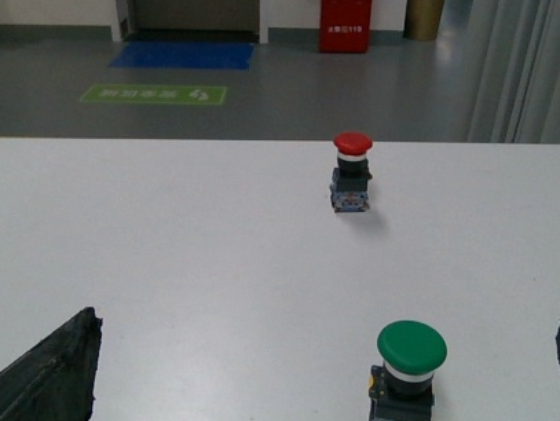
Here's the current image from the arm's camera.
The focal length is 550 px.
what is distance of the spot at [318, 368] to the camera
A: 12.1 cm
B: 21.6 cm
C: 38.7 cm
C
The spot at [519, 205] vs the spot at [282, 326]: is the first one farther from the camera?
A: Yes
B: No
A
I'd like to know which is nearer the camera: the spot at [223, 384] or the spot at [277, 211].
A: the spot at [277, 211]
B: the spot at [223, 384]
B
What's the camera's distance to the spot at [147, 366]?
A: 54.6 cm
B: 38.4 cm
B
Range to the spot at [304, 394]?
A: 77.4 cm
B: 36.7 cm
B
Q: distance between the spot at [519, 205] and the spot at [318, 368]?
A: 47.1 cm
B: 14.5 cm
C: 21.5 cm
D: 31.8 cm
D
